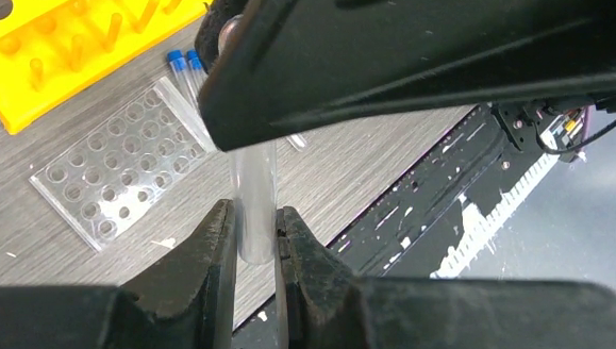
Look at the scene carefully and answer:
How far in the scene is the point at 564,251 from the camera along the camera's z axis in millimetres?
631

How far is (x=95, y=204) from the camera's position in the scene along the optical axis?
36.0 cm

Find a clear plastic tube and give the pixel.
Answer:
(257, 195)

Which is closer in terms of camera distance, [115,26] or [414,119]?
[115,26]

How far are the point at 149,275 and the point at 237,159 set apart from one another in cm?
4.1

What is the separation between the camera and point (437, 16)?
8.0 cm

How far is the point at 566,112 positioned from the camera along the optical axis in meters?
0.65

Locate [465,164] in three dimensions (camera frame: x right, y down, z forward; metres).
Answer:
(0.184, -0.013, 0.564)

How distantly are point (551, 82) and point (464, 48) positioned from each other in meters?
0.01

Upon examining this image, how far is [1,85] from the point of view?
1.062ft

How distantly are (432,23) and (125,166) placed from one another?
341mm

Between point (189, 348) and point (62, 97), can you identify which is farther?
point (62, 97)

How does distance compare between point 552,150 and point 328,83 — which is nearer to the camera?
point 328,83

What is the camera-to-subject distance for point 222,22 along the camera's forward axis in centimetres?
10.0

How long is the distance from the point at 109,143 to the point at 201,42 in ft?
0.98

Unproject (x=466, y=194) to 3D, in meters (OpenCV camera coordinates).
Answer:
(0.182, 0.022, 0.558)

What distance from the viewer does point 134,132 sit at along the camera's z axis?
1.241 feet

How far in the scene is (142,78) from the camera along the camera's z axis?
0.39 meters
